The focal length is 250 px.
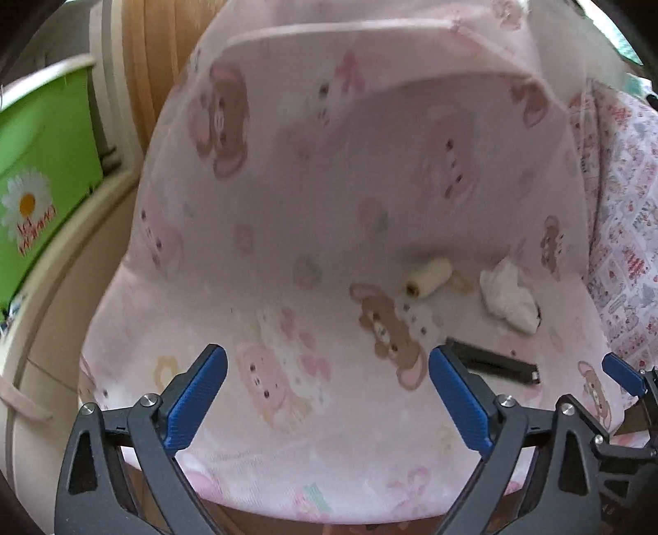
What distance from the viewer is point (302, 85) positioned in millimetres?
131

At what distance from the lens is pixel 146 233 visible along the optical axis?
0.567 feet

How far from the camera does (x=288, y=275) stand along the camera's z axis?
0.217m

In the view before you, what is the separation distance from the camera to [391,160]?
0.168 meters

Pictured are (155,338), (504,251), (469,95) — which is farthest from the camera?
(504,251)

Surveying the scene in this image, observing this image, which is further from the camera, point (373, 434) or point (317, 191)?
point (317, 191)

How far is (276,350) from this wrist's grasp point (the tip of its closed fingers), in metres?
0.060

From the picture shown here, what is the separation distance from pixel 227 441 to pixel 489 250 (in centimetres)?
28.4

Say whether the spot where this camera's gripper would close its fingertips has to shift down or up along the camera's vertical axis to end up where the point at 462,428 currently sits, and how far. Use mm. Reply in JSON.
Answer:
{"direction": "down", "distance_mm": 21}

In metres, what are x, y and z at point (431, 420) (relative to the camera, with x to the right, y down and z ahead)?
(0.071, 0.099, 0.141)

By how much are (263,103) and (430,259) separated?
0.643 feet

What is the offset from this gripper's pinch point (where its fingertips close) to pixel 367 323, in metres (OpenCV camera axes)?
(0.031, 0.003, 0.062)

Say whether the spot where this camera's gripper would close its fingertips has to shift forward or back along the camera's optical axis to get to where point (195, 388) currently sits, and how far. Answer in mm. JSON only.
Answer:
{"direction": "back", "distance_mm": 54}

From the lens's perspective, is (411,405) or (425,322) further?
(425,322)

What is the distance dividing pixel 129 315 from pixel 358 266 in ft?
0.683

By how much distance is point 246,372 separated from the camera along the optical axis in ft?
0.531

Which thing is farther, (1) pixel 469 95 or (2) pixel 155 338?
(2) pixel 155 338

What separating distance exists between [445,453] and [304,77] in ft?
0.867

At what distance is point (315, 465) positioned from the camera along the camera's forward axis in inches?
4.80

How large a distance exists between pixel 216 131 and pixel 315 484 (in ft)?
0.853

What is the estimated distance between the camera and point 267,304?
0.655 feet

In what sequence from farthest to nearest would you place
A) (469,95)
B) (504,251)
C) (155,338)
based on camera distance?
1. (504,251)
2. (155,338)
3. (469,95)

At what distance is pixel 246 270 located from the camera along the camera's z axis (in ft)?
0.695

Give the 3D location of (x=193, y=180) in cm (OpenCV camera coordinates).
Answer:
(-10.9, -7.8, 17.6)

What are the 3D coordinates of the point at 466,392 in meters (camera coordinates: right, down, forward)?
(0.049, 0.041, 0.072)

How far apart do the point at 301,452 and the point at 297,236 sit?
168 millimetres

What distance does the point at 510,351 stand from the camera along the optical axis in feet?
0.564
